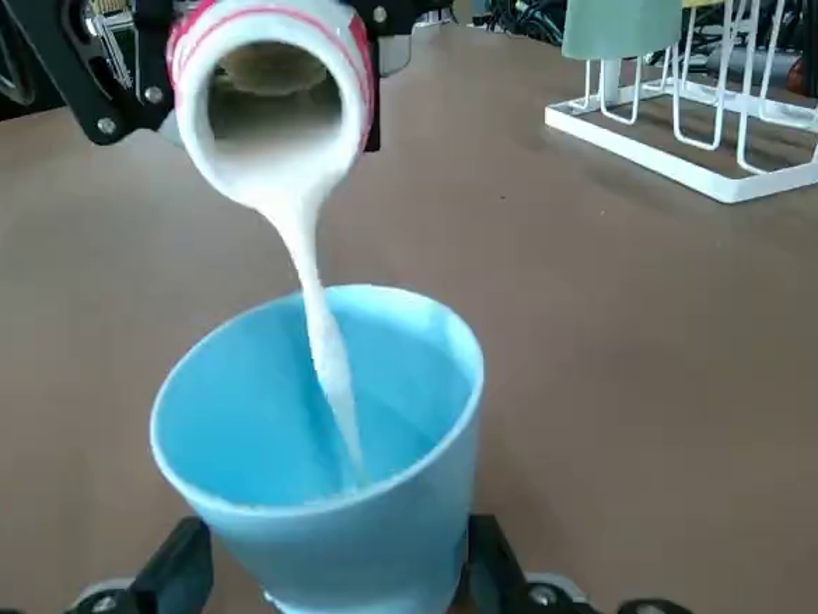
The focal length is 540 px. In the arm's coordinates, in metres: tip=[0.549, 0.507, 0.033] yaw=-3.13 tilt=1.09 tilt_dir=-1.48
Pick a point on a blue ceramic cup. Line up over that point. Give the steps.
Blue ceramic cup: pixel (328, 477)
Spot straight below the gripper: (359, 580)
Gap right in the picture ≈ -0.007 m
Gap up in the picture ≈ 0.024 m
Picture right, in the arm's axes = (cos(yaw), sin(yaw)) = (cos(-3.13), sin(-3.13)) = (-1.000, -0.012)
Picture up, in the arm's axes = (-sin(yaw), cos(yaw)) = (0.012, -1.000)
Move = gap right × picture right + gap up × picture up = -0.007 × (-1.000, -0.012) + 0.024 × (0.012, -1.000) = (0.007, -0.024) m
Goal = tip + move = (0.549, 0.507) + (0.007, -0.024) = (0.556, 0.483) m
Distance to move = √(0.007² + (-0.024)²) = 0.025 m
Lined up to begin with (within 0.02 m)? 0.025 ≥ 0.02, so no
